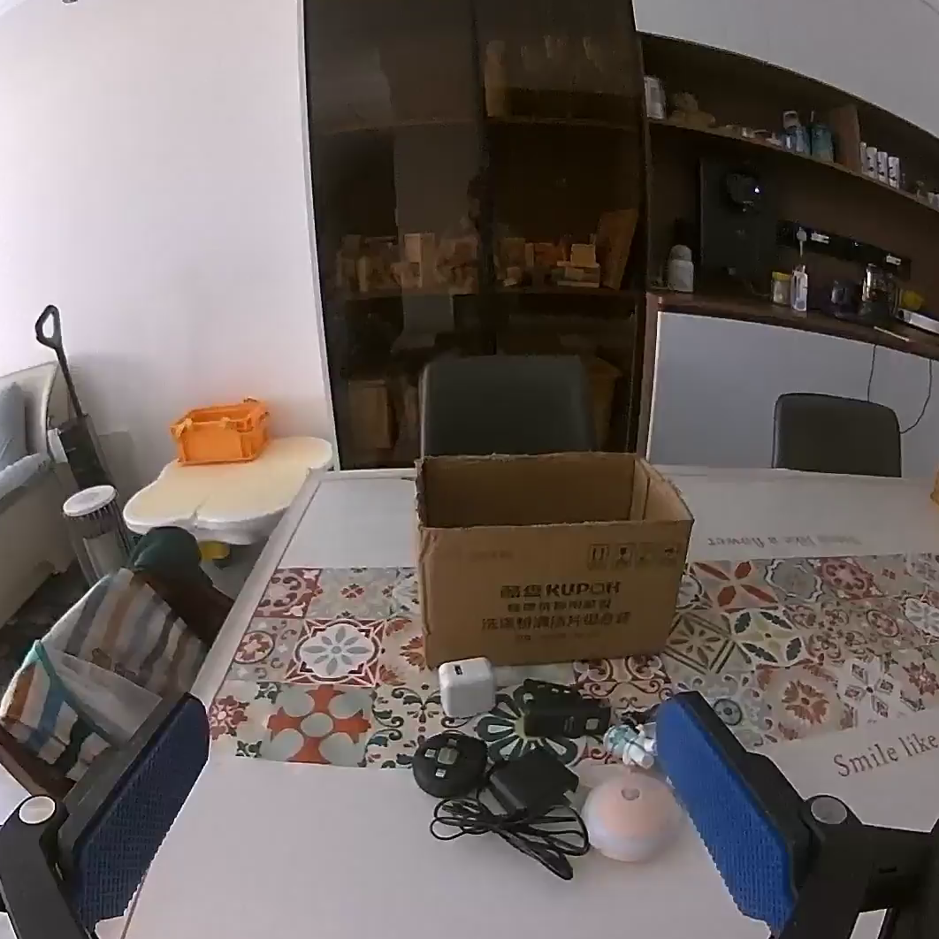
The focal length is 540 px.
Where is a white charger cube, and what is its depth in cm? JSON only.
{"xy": [465, 683], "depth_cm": 43.5}
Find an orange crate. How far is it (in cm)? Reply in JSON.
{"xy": [229, 432], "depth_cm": 162.0}
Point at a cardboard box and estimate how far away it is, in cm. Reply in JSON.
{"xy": [544, 556], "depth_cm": 42.8}
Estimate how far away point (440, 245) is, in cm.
126.9
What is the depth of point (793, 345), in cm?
114.2
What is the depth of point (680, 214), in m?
1.351
